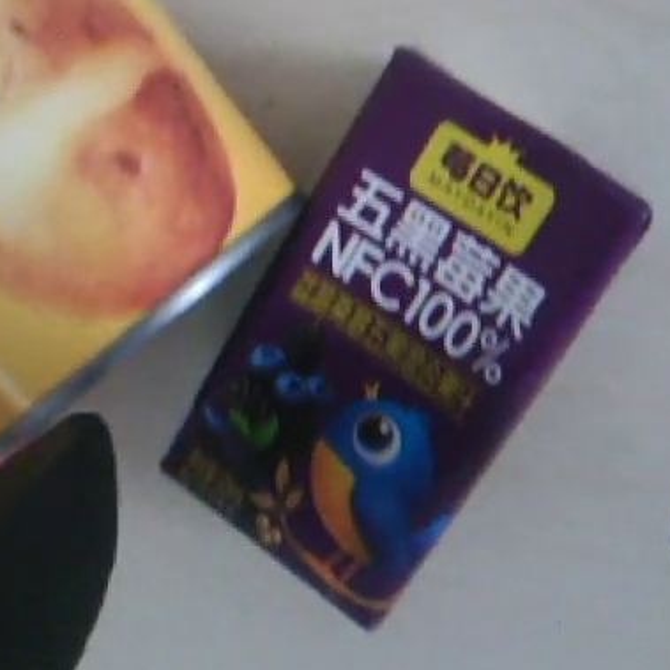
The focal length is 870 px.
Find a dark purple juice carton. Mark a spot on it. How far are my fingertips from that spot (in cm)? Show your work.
Where the fingertips would meet: at (403, 475), depth ~ 12.0 cm
Dark purple juice carton: at (412, 405), depth ~ 14.7 cm
Forward = object depth - fingertip depth = 14.7 - 12.0 = 2.7 cm
Right of the fingertips ~ 0.1 cm
Down from the fingertips ~ -0.5 cm
Total distance = sqrt(forward**2 + right**2 + down**2) = sqrt(2.7**2 + 0.1**2 + (-0.5)**2) = 2.7 cm
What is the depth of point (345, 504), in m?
0.152
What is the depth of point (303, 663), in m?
0.197
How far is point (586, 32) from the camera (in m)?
0.169
